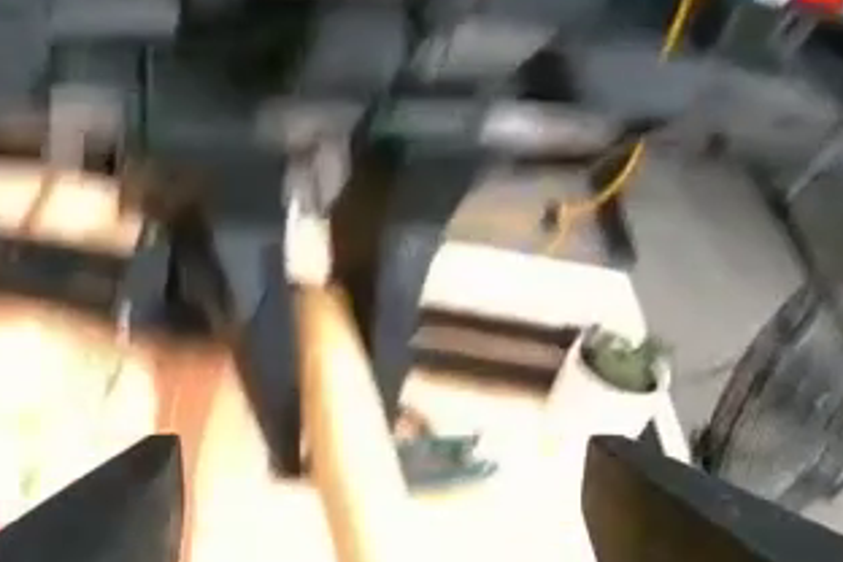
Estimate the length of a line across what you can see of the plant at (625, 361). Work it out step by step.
Physical span ~ 6.2 cm
Endpoints: (581, 352), (663, 370)
Span in the image = sqrt((663 - 581)**2 + (370 - 352)**2) = 84 px
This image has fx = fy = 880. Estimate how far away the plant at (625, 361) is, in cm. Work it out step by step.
Distance = focal length * physical span / span in the image = 880 * 6.2 / 84 = 65.0 cm
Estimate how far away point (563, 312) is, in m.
0.81
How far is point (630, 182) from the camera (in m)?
2.83
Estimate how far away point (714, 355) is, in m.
2.21
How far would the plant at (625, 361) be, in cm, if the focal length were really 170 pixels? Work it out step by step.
Distance = focal length * physical span / span in the image = 170 * 6.2 / 84 = 12.5 cm
